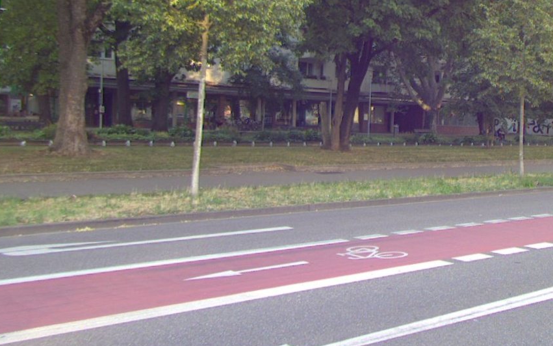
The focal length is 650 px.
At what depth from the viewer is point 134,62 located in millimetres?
13013

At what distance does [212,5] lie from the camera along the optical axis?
1123 cm

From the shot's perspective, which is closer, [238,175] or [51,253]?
[51,253]

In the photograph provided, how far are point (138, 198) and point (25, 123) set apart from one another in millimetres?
23578

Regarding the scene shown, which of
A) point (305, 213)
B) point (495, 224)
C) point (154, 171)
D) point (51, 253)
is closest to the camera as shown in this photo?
point (51, 253)

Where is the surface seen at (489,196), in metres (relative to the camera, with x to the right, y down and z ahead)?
(4.99, 0.54, 14.63)

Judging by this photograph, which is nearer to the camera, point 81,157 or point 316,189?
point 316,189

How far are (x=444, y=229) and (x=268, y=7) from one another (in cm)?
503

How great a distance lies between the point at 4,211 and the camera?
10.8 meters

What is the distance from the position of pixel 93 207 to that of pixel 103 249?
3114 millimetres

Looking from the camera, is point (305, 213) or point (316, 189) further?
point (316, 189)

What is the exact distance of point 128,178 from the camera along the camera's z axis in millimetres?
16153

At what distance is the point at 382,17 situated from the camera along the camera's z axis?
56.6 ft

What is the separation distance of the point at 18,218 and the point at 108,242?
6.91ft

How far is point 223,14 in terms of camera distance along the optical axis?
11.5 metres

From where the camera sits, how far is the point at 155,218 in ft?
35.9

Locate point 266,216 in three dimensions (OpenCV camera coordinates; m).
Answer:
(-0.14, 0.72, 11.50)

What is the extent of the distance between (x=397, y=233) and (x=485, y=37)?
33.8 ft

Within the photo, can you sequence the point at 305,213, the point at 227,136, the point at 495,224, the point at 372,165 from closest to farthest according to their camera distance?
the point at 495,224, the point at 305,213, the point at 372,165, the point at 227,136

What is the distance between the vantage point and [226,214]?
1155cm

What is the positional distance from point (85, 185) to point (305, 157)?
789 cm

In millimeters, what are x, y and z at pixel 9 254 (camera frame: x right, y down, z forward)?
(-3061, 896, 8196)

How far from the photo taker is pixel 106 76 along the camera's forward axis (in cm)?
5225
